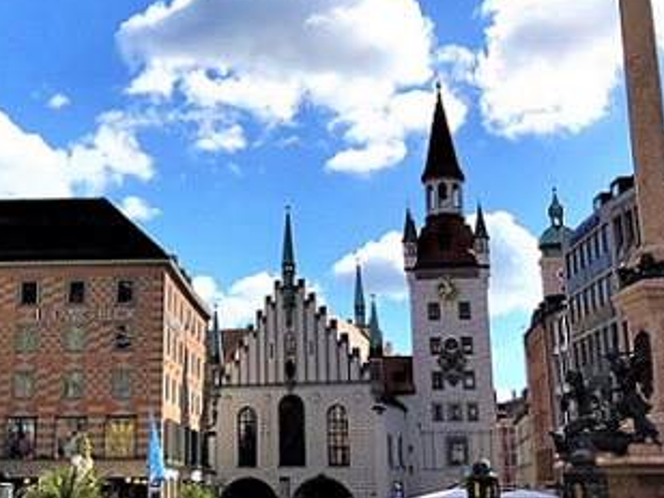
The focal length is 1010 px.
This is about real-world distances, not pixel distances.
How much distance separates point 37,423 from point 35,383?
2.23 metres

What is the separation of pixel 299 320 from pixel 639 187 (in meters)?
59.1

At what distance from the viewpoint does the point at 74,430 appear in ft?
180

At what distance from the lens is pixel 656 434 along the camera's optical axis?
1696 centimetres

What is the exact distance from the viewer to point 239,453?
7532 centimetres

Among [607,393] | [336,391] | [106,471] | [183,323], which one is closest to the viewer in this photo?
[607,393]

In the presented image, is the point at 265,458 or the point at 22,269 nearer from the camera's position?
the point at 22,269

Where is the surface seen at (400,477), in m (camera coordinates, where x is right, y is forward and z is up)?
(5.11, 79.93, -17.51)

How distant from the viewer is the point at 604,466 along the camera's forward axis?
16.3m

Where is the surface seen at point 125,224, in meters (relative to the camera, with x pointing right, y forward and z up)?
(-12.27, 59.25, 1.45)

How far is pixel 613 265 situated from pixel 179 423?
2728 centimetres

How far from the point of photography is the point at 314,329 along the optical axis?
3046 inches

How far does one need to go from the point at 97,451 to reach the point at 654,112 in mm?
41593

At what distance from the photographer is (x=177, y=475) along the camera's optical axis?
6120 cm

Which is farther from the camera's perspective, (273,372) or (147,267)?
(273,372)

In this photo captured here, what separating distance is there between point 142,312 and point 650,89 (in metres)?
40.7

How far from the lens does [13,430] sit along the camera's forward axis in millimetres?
54726

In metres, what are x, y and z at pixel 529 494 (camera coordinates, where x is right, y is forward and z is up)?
(6.13, 33.19, -7.70)

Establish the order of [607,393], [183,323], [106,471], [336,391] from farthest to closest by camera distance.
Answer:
1. [336,391]
2. [183,323]
3. [106,471]
4. [607,393]

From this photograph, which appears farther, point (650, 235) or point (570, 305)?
point (570, 305)

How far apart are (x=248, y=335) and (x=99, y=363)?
22674 mm

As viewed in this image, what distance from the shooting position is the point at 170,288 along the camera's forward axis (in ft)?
194

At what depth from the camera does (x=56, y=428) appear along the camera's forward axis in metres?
55.0
